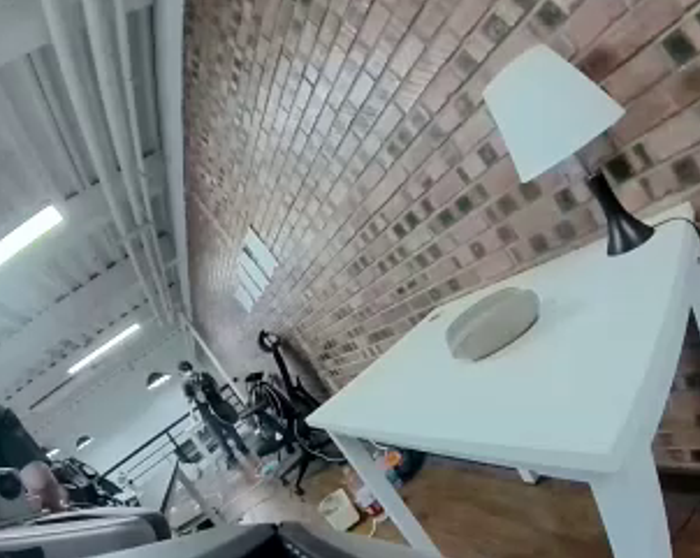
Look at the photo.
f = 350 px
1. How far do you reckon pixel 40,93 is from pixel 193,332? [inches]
approximately 129.0 in
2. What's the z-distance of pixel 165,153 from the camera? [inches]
approximately 96.0 in
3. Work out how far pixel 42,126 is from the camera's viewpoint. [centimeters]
approximately 170.3 cm
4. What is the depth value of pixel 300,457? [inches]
approximately 97.3 in
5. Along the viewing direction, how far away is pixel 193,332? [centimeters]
approximately 420.1 cm
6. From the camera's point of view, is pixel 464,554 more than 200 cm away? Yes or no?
no
